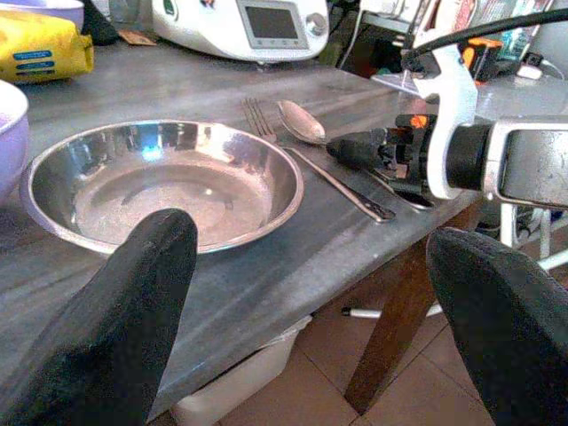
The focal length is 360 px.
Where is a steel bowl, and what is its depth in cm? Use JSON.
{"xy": [169, 181], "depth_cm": 25.3}
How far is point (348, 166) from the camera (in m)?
0.326
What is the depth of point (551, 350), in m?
0.058
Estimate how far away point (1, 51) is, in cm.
32.3
